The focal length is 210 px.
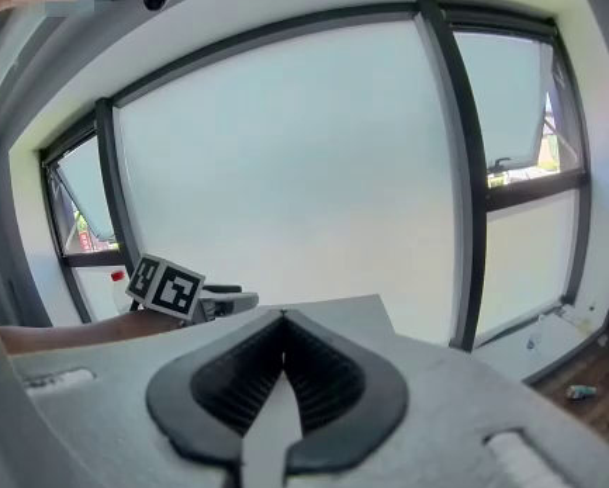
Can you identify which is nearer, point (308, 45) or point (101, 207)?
point (308, 45)

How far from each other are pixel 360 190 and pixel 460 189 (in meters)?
0.430

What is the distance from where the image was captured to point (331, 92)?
718 mm

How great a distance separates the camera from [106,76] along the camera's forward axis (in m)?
0.523

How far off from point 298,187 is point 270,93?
421 millimetres

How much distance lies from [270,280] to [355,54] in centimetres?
107.3

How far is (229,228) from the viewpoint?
93.6 centimetres

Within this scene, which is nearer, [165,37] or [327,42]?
[165,37]

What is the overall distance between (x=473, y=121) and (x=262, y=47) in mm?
928

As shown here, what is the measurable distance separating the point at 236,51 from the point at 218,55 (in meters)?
0.083

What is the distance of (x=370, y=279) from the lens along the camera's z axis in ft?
3.166

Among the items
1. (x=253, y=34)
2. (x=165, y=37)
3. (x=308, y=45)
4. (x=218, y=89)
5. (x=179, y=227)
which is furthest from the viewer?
(x=179, y=227)

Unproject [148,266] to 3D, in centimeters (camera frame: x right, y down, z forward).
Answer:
(-21.3, 3.9, 25.4)

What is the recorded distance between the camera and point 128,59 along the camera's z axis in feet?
1.622

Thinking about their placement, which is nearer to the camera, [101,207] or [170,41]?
[170,41]

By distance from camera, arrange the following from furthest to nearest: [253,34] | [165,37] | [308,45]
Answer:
[308,45]
[253,34]
[165,37]

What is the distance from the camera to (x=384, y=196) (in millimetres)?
842

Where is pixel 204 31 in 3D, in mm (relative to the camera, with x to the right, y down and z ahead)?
(-377, -802, 511)

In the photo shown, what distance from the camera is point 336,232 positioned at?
90.6cm

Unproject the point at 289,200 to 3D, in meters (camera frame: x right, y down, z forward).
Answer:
(-0.064, -0.181, 0.875)

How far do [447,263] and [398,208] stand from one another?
37.2cm

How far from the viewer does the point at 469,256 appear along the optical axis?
2.669 feet

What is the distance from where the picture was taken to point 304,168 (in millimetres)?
826
